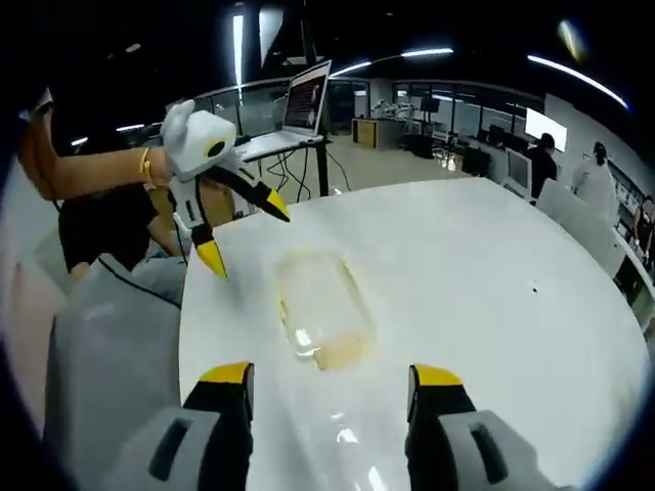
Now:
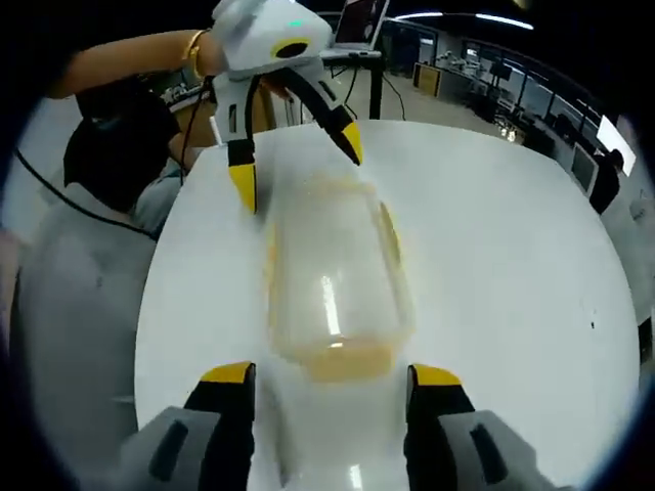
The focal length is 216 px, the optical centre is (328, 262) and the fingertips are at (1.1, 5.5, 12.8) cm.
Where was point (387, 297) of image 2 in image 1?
[357, 317]
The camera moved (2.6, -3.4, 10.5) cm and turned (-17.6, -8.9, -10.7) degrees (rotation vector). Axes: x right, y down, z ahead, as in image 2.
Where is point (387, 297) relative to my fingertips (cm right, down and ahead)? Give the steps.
Match in image 1: (357, 317)
Lens distortion: small
Corrected for the turn = (357, 317) rotated by (17.6, 8.9, 10.7) degrees = (386, 258)
Disparity in y = 258 - 297 = -39 px
Pixels from centre = 258 - 262 = -4 px
Depth = (focal length · move down - pixels from centre · move ahead) / disparity = (216 · (-3.4) - (-4) · 10.5) / (-39) = (-734.4 - (-42)) / (-39) = -692.4 / (-39) = 17.8 cm
Right of the camera ≈ 5.0 cm
Down from the camera ≈ 2.9 cm
Offset = (right, down, depth) - fingertips = (5.0, 2.9, 17.8) - (1.1, 5.5, 12.8) = (3.9, -2.6, 5.0) cm
Between the fingers? no
